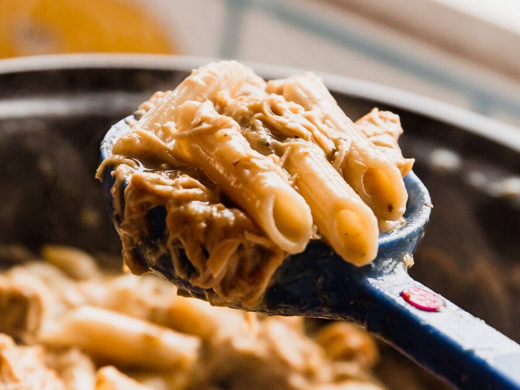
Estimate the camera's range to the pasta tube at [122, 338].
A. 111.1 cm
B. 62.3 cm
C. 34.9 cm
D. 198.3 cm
C. 34.9 cm
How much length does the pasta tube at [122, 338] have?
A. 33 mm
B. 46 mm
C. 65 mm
B. 46 mm
